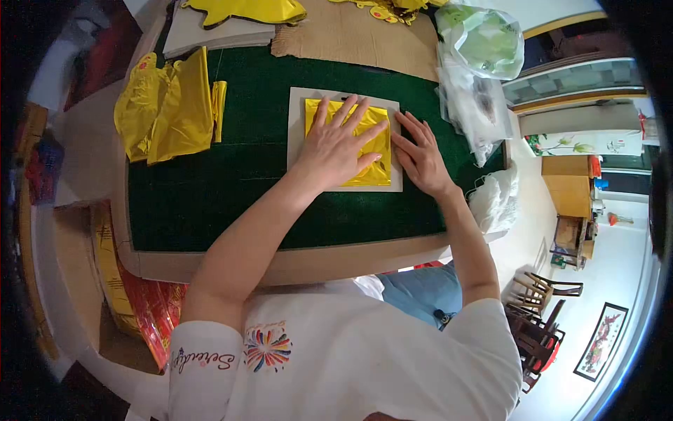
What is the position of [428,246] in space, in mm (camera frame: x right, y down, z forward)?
(170, 72, 379)

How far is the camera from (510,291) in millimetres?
2358

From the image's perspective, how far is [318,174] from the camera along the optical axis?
0.888 ft

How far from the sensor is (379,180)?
0.338 metres

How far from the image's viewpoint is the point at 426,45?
0.348 metres

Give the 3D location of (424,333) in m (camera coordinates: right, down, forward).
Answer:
(0.114, 0.166, 0.234)

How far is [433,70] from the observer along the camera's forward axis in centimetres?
36.0

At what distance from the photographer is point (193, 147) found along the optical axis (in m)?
0.236

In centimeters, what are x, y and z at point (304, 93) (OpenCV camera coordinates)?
(-5.3, -17.7, 29.6)

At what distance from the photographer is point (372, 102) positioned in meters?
0.343

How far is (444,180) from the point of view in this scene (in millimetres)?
328

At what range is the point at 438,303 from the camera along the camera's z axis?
0.578m

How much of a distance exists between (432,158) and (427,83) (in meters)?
0.178
